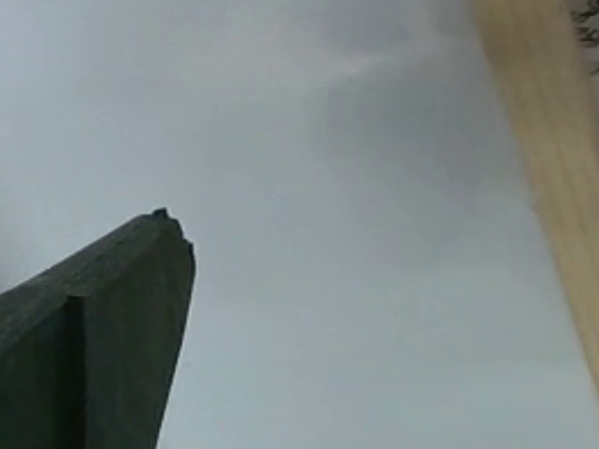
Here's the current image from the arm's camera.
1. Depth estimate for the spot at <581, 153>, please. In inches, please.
about 7.0 inches
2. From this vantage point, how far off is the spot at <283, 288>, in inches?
about 9.2 inches
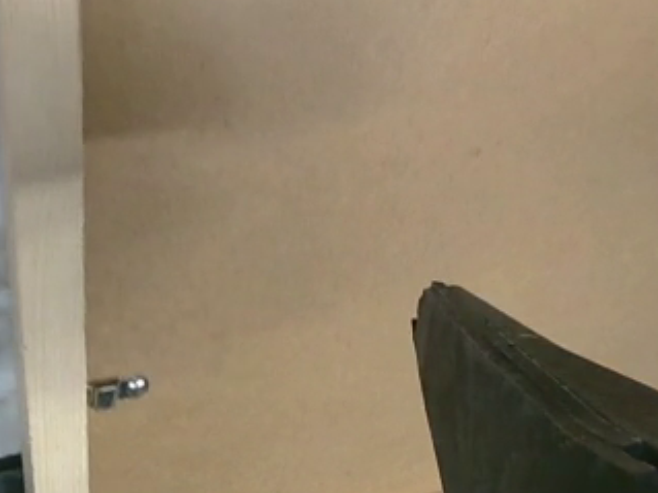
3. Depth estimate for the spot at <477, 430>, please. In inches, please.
about 4.7 inches
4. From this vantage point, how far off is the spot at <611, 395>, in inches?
about 3.7 inches
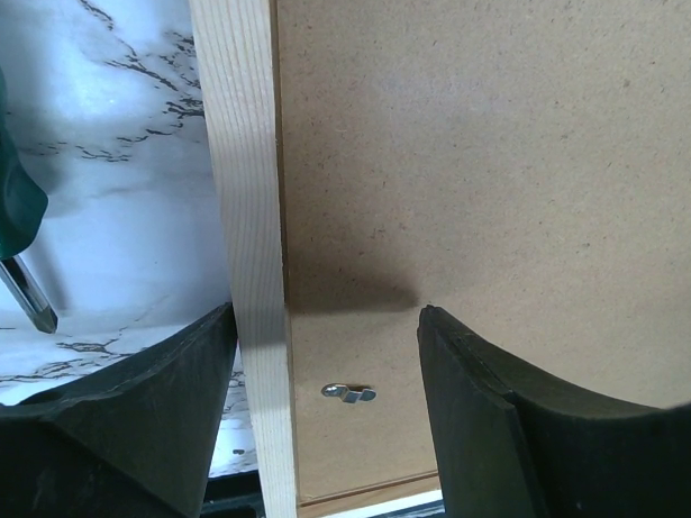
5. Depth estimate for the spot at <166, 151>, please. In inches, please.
about 4.5 inches
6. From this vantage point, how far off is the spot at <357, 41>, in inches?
about 4.2 inches
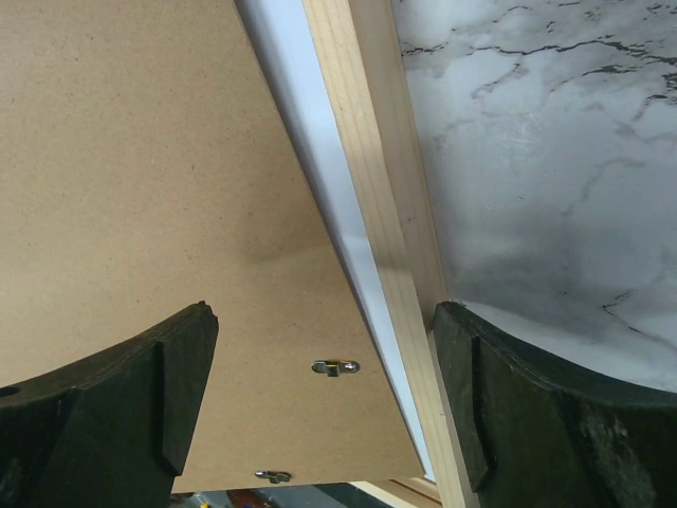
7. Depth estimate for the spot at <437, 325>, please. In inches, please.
about 5.6 inches
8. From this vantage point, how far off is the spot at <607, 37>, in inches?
about 3.7 inches
